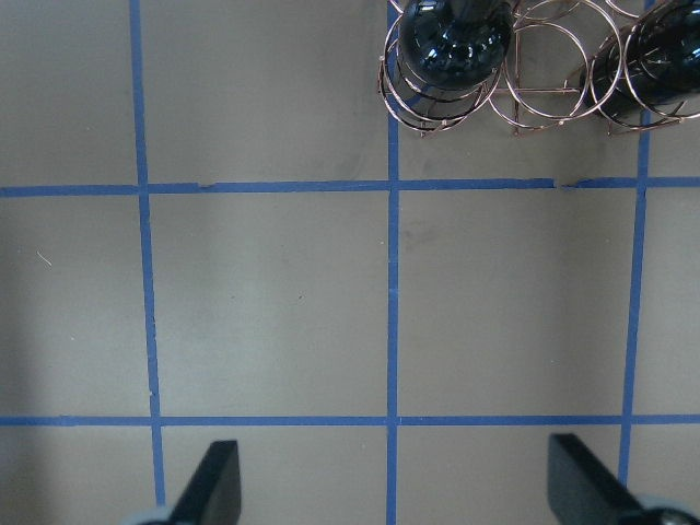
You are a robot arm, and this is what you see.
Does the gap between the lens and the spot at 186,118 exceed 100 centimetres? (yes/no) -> No
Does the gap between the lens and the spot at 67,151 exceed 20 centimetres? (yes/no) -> Yes
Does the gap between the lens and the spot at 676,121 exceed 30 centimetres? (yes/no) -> Yes
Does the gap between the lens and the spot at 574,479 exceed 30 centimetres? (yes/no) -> No
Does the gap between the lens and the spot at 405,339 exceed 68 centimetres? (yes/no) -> No
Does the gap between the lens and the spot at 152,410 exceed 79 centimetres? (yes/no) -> No
